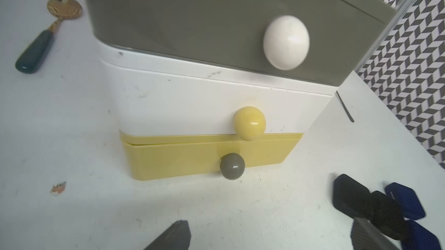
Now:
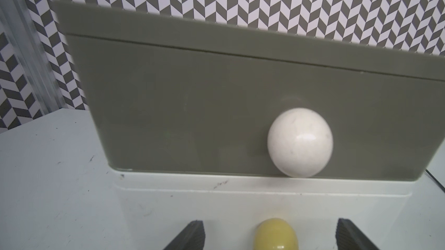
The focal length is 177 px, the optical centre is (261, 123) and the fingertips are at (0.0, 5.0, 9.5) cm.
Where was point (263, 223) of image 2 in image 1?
[241, 109]
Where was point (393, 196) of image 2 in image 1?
[324, 96]
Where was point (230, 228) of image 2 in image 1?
[214, 113]
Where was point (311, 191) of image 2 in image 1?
[278, 87]
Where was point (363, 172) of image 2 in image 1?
[314, 76]
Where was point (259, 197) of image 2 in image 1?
[242, 88]
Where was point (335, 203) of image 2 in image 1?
[291, 97]
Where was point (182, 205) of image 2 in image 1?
[178, 90]
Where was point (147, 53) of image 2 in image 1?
out of view
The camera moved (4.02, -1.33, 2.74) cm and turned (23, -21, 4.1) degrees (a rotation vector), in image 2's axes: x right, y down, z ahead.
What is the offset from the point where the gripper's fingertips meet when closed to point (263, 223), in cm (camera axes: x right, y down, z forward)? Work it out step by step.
Match in image 1: (241, 109)
Lens distortion: small
Without the rotation = (241, 109) rotated by (-23, 21, -4.1) degrees = (310, 183)
Disparity in x = 310 − 263 = 47 px
Pixels from centre = 310 − 261 = 49 px
Depth = (focal length × move right − pixels from centre × move ahead) / disparity = (177 × 4.02 − 49 × 2.74) / 47 = (711.54 − 134.26) / 47 = 577.28 / 47 = 12.3 cm
Right of the camera ≈ 0.1 cm
Down from the camera ≈ 6.5 cm
Offset = (right, down, depth) − fingertips = (0.1, 6.5, 12.3) − (0.0, 5.0, 9.5) = (0.1, 1.5, 2.8) cm
Would closing now pinch that exact spot? no
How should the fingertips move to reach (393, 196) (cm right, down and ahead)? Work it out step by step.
Match in image 1: (324, 96)
Lens distortion: small, but non-square pixels can throw off triangulation
Depth ≈ 12.2 cm
Right of the camera ≈ 9.1 cm
Down from the camera ≈ 4.7 cm
Offset = (right, down, depth) − fingertips = (9.1, 4.7, 12.2) − (0.0, 5.0, 9.5) = (9.1, -0.3, 2.7) cm
Would closing now pinch that exact spot? no
